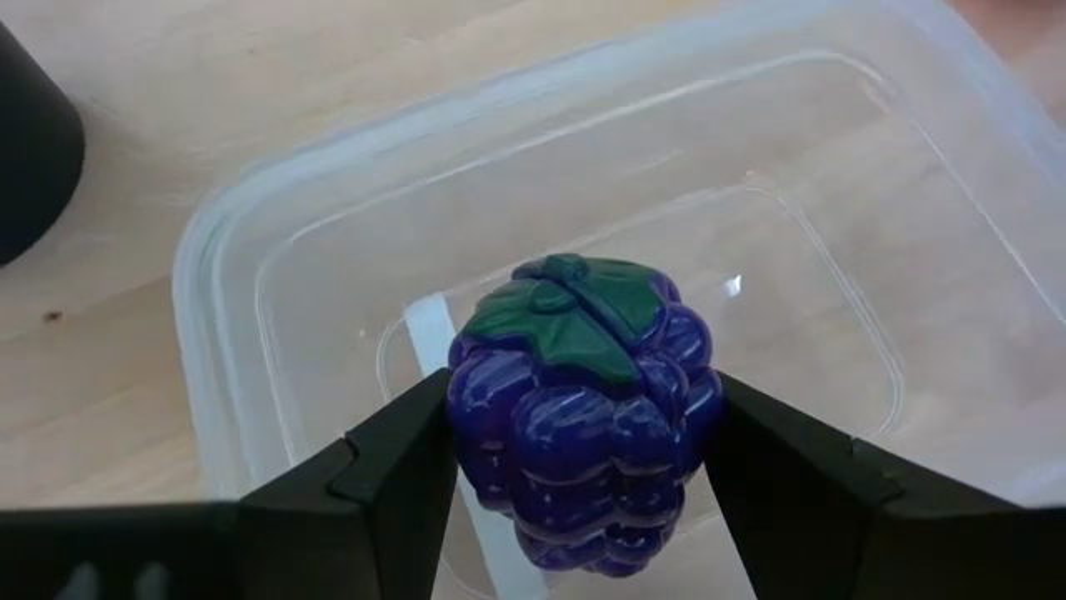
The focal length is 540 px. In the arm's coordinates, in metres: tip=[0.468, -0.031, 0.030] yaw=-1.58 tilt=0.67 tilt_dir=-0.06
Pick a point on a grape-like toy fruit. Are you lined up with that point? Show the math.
Grape-like toy fruit: at (582, 405)
Spot straight below the gripper: (587, 398)
Offset right in the picture ≈ -0.005 m
Offset up in the picture ≈ -0.006 m
Picture right, in the arm's axes = (cos(yaw), sin(yaw)) = (cos(-1.58), sin(-1.58)) = (-0.009, -1.000)
Picture up, in the arm's axes = (-sin(yaw), cos(yaw)) = (1.000, -0.009)
Move = offset right × picture right + offset up × picture up = -0.005 × (-0.009, -1.000) + (-0.006) × (1.000, -0.009) = (-0.006, 0.005) m
New position = tip + move = (0.468, -0.031) + (-0.006, 0.005) = (0.462, -0.026) m
Distance to move = √((-0.006)² + 0.005²) = 0.008 m
Lined up (within 0.02 m)? 0.008 < 0.02, so yes
